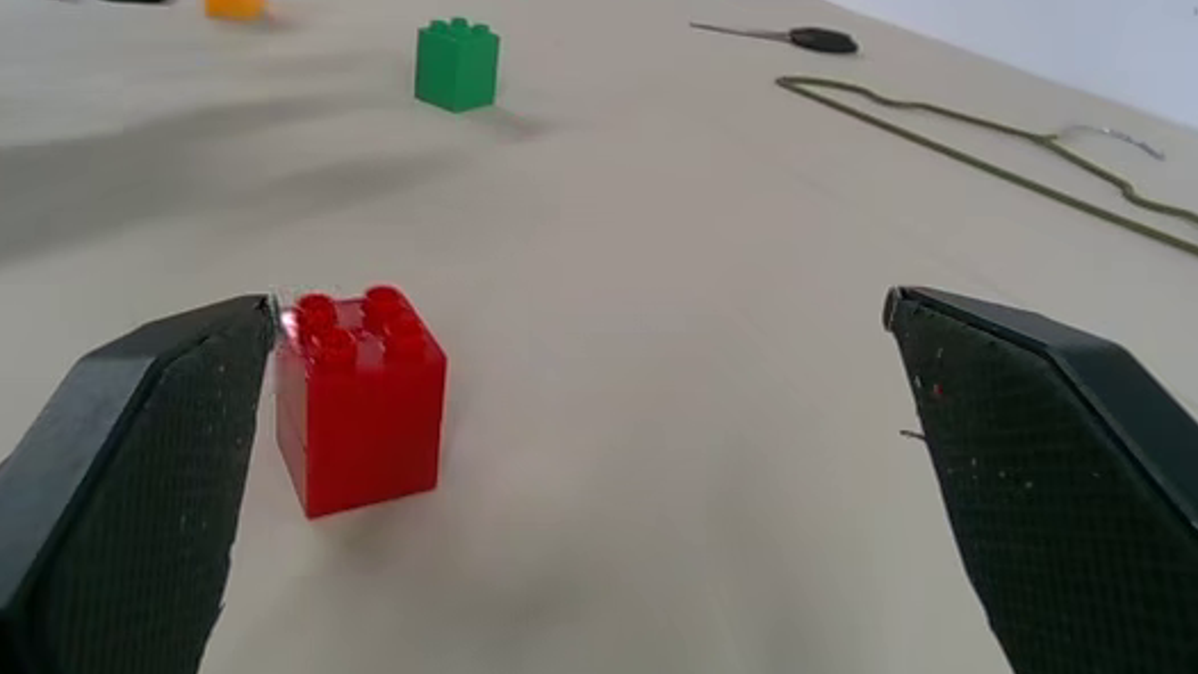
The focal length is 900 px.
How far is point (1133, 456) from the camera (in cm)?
6.5
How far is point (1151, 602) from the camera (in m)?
0.062
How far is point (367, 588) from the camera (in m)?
0.184
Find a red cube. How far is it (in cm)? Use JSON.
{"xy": [363, 397], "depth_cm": 19.1}
